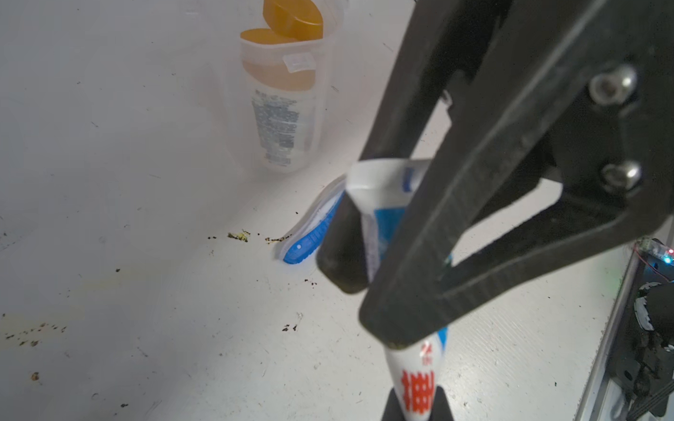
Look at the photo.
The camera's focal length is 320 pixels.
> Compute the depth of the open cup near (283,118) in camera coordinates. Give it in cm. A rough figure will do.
23 cm
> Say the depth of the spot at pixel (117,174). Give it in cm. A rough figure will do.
28 cm
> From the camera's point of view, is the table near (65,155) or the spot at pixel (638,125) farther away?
the table near (65,155)
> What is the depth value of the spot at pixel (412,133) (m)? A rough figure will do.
0.08 m
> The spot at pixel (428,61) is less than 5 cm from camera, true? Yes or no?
no
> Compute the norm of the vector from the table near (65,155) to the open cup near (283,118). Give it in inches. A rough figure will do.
7 in
